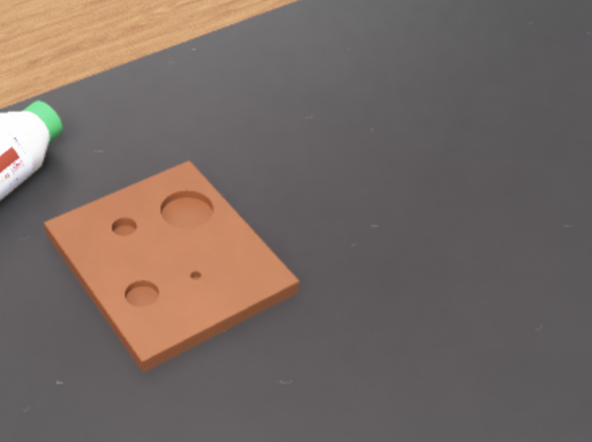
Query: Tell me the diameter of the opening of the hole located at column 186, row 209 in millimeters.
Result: 37 millimeters
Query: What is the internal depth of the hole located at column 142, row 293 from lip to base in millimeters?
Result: 6 millimeters
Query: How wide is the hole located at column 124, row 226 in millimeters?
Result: 17 millimeters
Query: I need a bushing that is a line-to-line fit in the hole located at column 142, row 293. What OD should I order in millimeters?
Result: 22 millimeters
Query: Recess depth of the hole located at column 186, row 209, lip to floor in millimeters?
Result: 7 millimeters
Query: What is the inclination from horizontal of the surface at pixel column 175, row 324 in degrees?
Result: 0°
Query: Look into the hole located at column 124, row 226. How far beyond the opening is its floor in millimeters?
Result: 8 millimeters
